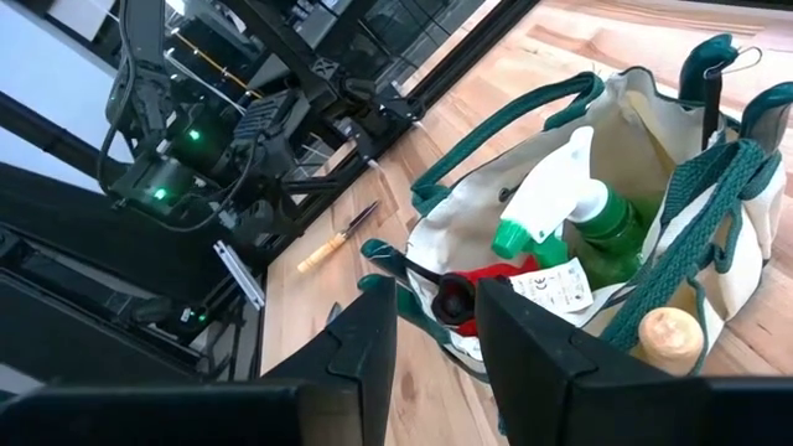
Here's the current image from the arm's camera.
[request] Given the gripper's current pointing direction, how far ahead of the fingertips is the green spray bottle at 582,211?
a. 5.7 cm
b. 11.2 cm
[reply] b
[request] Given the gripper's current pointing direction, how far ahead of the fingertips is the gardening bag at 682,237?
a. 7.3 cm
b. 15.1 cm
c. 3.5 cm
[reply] c
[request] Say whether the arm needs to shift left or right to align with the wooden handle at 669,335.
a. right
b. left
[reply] a
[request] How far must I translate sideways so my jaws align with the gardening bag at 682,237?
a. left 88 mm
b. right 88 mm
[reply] b
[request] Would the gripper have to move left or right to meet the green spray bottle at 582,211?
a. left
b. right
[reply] b
